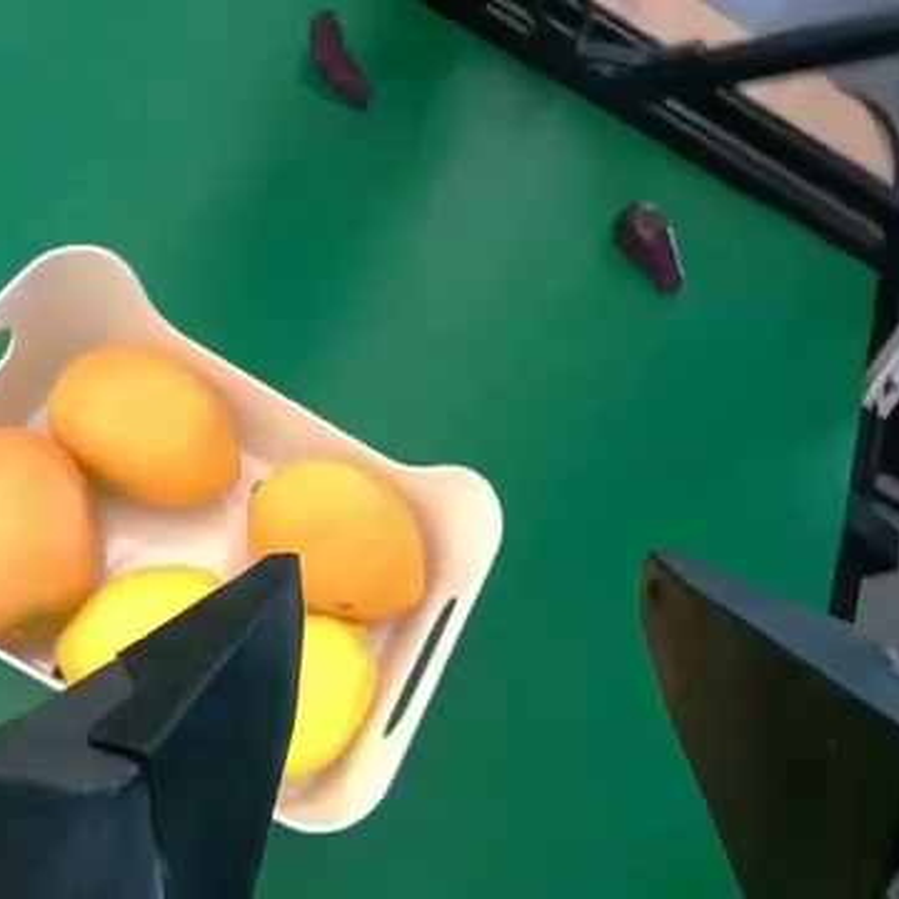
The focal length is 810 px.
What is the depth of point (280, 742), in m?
0.094
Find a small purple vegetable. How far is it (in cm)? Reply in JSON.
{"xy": [645, 238], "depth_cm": 47.4}
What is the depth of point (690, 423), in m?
0.449
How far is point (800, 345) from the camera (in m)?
0.499
